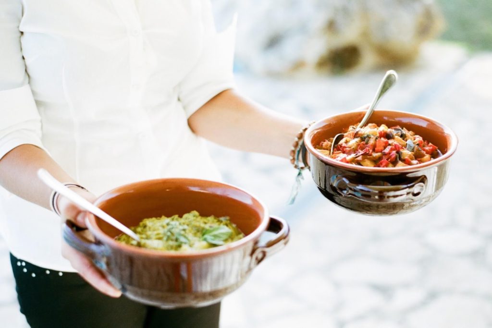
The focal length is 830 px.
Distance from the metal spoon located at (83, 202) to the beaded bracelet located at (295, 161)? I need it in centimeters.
43.7 centimeters.
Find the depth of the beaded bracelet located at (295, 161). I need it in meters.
1.369 meters.
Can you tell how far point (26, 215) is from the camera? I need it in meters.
1.310 meters.
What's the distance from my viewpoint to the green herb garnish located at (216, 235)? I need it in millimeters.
1054 millimeters.
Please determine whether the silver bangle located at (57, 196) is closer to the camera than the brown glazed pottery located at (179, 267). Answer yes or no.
No.
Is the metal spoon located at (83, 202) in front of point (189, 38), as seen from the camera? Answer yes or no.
Yes.
